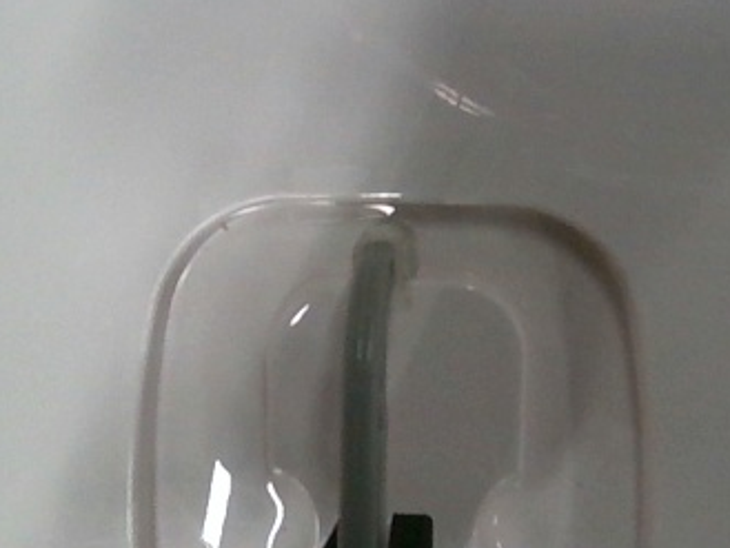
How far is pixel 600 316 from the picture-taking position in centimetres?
17.2

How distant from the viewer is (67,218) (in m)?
0.176

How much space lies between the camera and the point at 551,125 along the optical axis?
6.53 inches

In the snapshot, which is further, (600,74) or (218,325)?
(218,325)

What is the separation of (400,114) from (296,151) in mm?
22

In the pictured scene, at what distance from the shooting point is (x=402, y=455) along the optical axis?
18.3 cm

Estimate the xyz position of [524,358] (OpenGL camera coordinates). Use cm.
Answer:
(3.3, -1.7, -17.8)

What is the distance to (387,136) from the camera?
0.559 ft

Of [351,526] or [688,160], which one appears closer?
[351,526]

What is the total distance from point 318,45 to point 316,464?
0.286 feet

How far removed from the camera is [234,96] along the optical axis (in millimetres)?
170

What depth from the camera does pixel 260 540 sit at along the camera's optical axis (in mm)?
192

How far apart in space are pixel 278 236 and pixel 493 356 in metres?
0.051

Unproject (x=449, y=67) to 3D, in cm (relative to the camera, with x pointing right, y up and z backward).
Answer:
(1.6, 4.0, -16.5)

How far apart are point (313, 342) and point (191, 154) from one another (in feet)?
0.150

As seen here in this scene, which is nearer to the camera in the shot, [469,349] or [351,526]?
[351,526]

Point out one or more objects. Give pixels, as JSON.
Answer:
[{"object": "thin clear handle", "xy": [371, 367]}]

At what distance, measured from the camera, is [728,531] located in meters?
0.172
